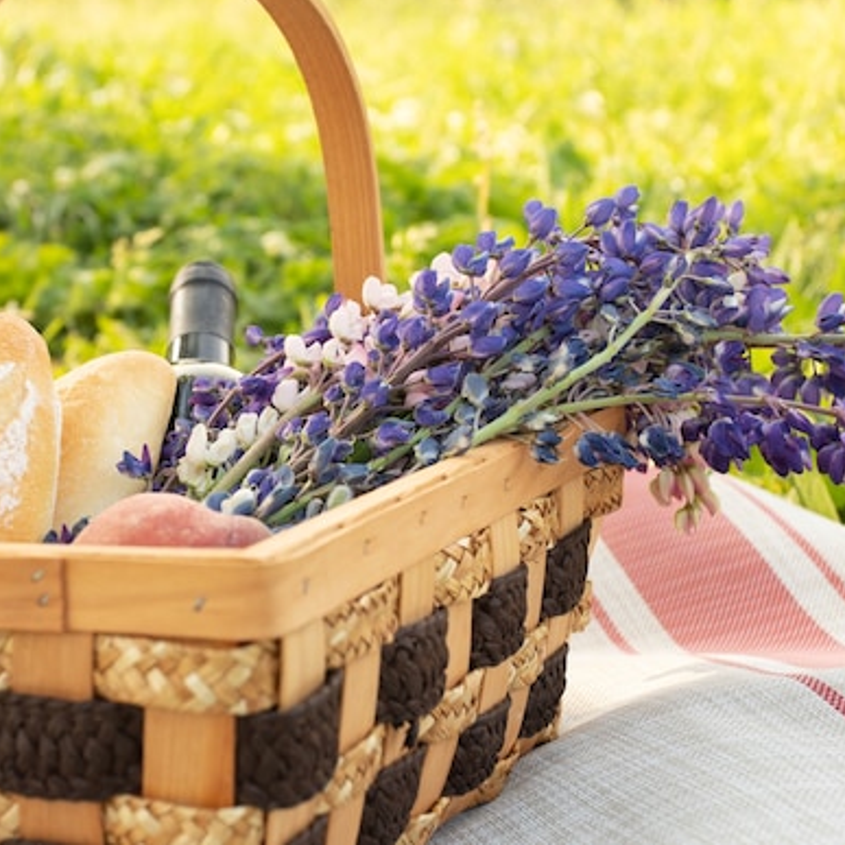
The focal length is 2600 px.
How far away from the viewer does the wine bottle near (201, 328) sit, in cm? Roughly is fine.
128 cm, roughly.
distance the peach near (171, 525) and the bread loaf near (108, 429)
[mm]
My estimate is 148 mm.
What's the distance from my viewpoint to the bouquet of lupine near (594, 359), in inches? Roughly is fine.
Its depth is about 42 in.
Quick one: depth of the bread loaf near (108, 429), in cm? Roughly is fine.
It's about 113 cm away.
